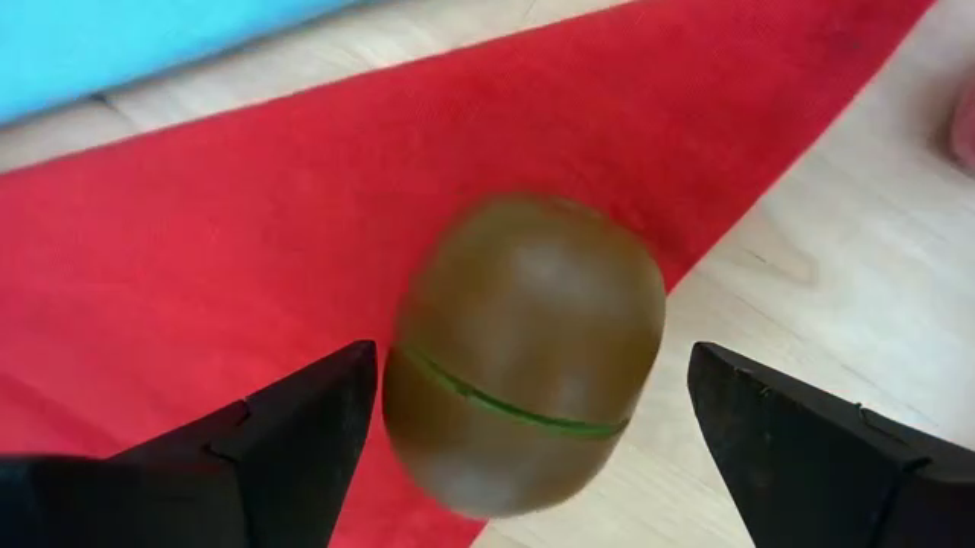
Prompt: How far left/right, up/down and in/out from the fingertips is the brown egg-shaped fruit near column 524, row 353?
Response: 0.00 meters to the left, 0.02 meters up, 0.02 meters back

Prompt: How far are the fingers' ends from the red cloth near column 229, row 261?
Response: About 0.08 meters

